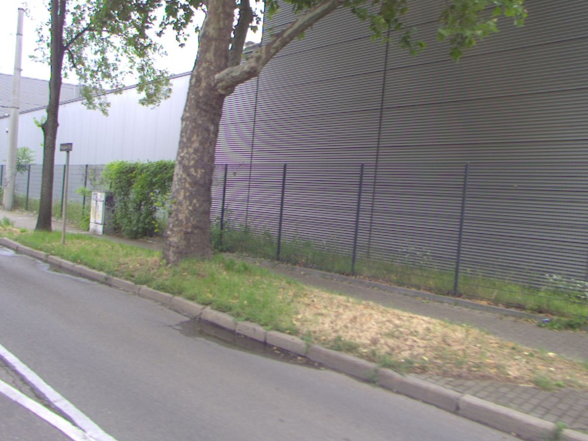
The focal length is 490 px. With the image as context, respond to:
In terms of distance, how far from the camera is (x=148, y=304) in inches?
321

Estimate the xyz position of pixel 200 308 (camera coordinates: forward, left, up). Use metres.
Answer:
(7.56, 1.45, -1.31)

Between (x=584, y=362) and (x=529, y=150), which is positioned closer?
(x=584, y=362)

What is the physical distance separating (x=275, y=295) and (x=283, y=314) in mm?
816

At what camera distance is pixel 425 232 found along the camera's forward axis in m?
13.3

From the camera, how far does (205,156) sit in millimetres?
9149

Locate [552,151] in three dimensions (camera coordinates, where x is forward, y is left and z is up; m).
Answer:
(11.29, -5.81, 1.49)

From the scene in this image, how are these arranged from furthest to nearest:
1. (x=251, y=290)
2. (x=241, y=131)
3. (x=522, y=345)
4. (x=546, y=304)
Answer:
(x=241, y=131), (x=546, y=304), (x=251, y=290), (x=522, y=345)

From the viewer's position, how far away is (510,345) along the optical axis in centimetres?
659

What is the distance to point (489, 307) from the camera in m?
9.01

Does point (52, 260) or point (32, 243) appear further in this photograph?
point (32, 243)

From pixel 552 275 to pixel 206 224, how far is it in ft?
25.4

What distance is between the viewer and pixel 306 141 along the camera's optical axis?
649 inches

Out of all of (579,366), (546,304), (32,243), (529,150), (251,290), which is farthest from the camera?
(32,243)

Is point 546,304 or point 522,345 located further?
point 546,304

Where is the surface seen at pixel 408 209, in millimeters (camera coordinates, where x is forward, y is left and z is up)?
(13702, -3167, 295)

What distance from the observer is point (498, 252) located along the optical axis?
11.9m

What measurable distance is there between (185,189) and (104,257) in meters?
3.65

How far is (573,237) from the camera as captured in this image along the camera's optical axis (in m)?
10.9

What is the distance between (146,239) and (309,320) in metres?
12.1

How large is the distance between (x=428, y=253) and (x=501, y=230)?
180 centimetres

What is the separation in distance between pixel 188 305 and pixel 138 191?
1072 cm

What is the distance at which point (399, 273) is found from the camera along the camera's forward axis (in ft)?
38.2
